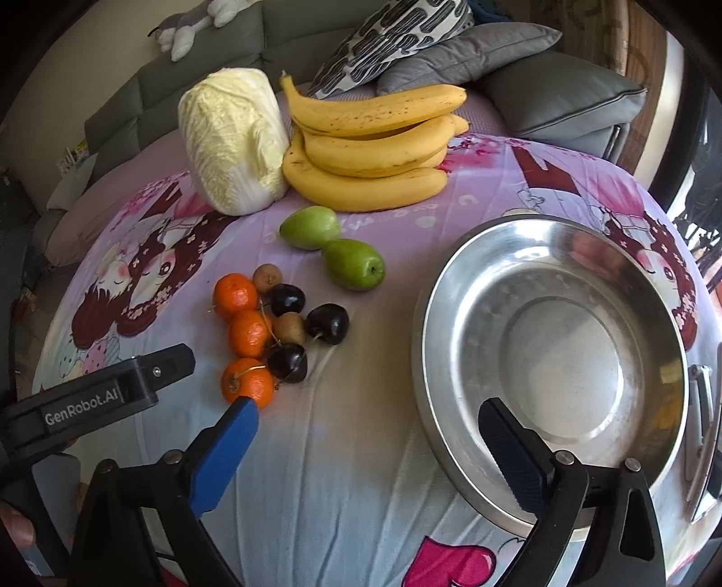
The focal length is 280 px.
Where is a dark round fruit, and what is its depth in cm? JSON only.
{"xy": [327, 323], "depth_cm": 18.1}
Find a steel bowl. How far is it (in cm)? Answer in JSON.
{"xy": [537, 314], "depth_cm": 18.1}
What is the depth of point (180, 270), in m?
0.26
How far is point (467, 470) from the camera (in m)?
0.12
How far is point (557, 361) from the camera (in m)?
0.16
